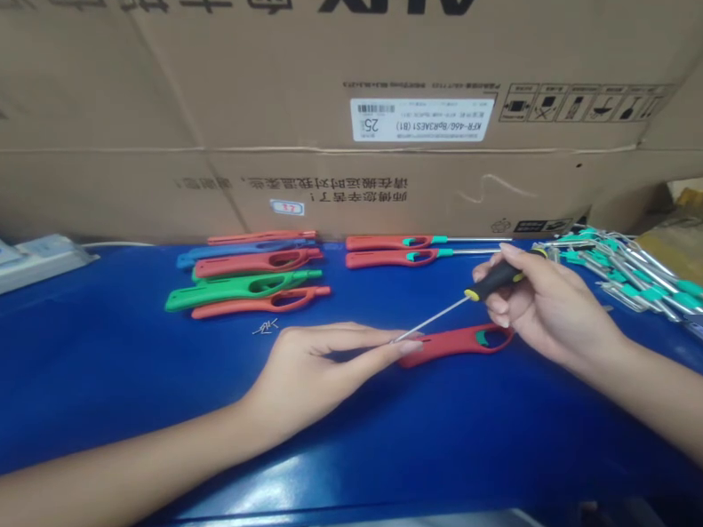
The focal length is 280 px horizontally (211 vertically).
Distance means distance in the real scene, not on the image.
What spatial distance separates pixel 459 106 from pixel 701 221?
357 millimetres

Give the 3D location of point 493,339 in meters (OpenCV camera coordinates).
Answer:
(0.147, 0.104, 0.271)

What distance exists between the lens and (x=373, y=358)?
192 millimetres

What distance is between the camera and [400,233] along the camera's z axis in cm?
44.6

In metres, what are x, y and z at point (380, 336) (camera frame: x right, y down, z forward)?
(0.021, 0.070, 0.200)

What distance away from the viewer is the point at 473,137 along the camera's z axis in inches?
12.54

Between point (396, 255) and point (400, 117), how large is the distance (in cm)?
20.8

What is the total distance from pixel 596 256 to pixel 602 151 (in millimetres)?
186

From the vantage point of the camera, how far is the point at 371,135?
327 mm

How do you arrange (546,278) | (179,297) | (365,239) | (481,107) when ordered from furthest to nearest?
(365,239) > (179,297) > (481,107) > (546,278)

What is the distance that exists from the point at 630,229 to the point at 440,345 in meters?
0.45

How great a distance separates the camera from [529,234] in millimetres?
435

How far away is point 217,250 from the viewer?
41.4 cm

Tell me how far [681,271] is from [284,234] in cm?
56.2

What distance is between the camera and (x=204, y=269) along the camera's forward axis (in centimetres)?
37.6

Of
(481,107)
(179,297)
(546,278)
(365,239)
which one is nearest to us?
(546,278)

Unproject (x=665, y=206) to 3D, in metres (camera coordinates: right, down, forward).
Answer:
(0.484, -0.118, 0.392)

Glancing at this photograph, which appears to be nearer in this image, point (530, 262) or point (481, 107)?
point (530, 262)

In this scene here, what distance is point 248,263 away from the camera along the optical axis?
0.38m

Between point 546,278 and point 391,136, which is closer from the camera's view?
point 546,278

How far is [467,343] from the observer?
0.27 metres

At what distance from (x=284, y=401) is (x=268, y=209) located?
0.33 metres
